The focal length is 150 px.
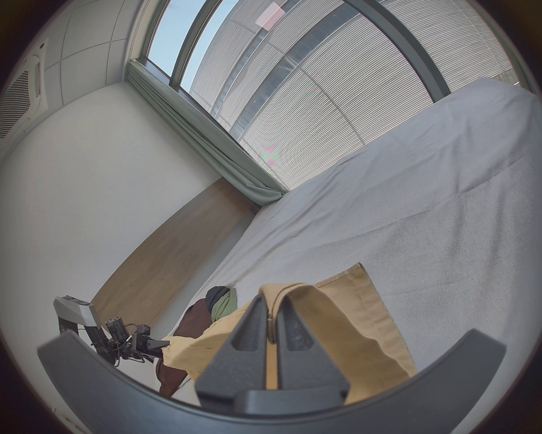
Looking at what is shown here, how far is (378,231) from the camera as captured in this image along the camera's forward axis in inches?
10.02

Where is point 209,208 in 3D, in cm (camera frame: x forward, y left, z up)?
(110.1, 47.5, 7.6)

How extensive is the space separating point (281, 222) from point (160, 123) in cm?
152.4

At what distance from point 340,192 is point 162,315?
1.143m

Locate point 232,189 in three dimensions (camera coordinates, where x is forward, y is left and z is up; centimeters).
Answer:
(127.7, 33.6, 25.2)

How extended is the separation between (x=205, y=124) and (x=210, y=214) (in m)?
0.718

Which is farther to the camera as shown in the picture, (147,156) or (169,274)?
(147,156)

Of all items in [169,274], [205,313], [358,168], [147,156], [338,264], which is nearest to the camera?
[338,264]

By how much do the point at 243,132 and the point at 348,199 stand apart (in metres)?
1.048

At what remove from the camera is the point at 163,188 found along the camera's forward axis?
95.5 cm

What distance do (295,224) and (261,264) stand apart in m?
0.203

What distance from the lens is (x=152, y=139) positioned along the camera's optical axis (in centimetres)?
99.0

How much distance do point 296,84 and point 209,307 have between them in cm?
126.7

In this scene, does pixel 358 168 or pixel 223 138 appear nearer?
pixel 358 168

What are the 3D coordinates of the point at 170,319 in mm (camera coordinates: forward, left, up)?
(673, 609, -621)

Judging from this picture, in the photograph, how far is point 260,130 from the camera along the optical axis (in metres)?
1.038

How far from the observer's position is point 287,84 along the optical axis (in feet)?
2.446

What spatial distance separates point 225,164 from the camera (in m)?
1.116

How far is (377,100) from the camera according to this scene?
1.908 feet

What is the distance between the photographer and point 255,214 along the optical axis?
1.314 meters

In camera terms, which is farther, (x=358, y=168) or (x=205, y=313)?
(x=358, y=168)

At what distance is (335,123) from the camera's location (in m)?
0.793

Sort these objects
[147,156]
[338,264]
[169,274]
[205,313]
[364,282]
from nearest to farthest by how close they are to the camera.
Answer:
[364,282]
[338,264]
[205,313]
[169,274]
[147,156]
